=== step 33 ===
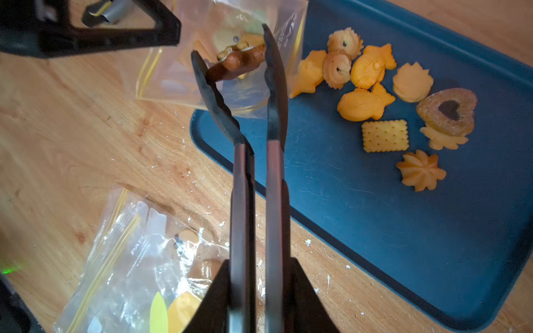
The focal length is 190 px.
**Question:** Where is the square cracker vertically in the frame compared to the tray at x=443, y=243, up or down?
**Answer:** Up.

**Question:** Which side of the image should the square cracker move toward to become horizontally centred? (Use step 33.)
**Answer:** Left.

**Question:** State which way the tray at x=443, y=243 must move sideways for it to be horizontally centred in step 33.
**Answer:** Left.

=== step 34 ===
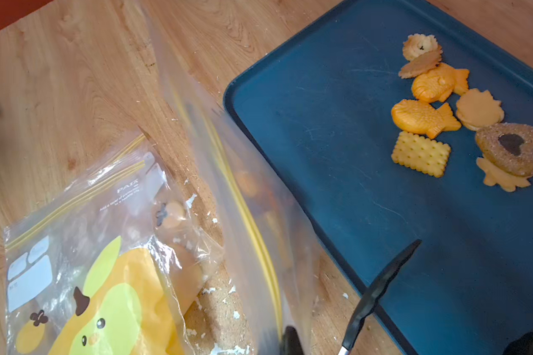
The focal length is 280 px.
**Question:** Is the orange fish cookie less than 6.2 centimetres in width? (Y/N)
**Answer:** Y.

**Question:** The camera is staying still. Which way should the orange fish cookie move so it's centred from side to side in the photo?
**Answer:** Left.

